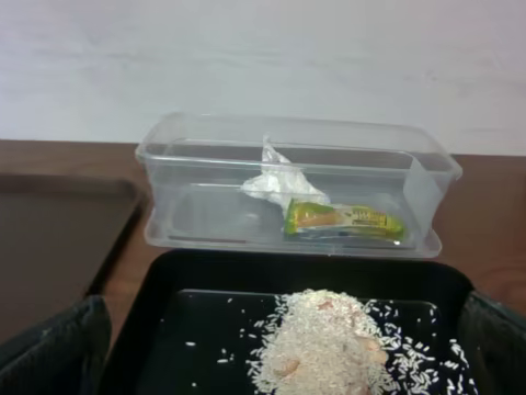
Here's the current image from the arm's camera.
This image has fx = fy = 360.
Would moving the gripper 0.16 metres in its pointing direction leave it still before the brown serving tray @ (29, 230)? Yes or no?

Yes

How far is the brown serving tray displaced sideways from the gripper fingers? Measure in meters. Count right as positive.

-0.272

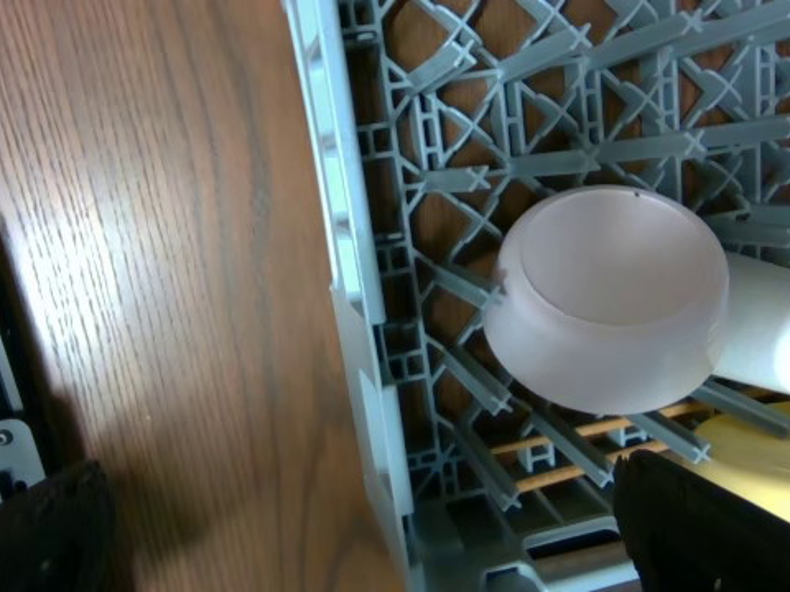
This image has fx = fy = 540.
Would moving the gripper 0.06 metres in its pointing direction leave it still before the white cup @ (606, 323)? Yes or no?

Yes

How far is the grey dish rack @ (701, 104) displaced sideways from the gripper fingers? Measure in meters. Count right as positive.

0.210

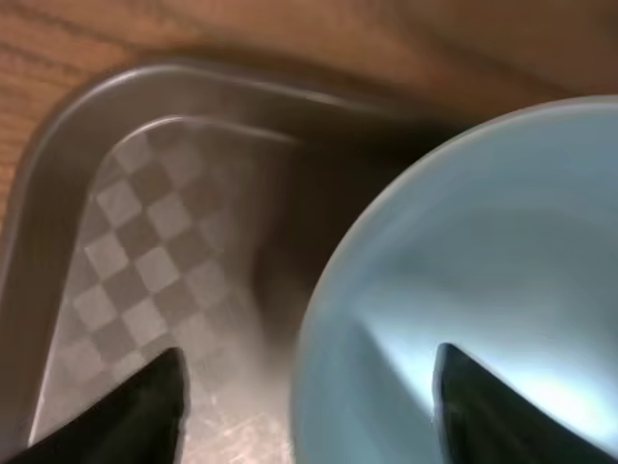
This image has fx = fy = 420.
Would moving the gripper 0.03 metres in its pointing direction leave it still before the brown serving tray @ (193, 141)? Yes or no?

Yes

How far is the brown serving tray displaced sideways from the gripper fingers? Measure in meters. Positive means right.

-0.036

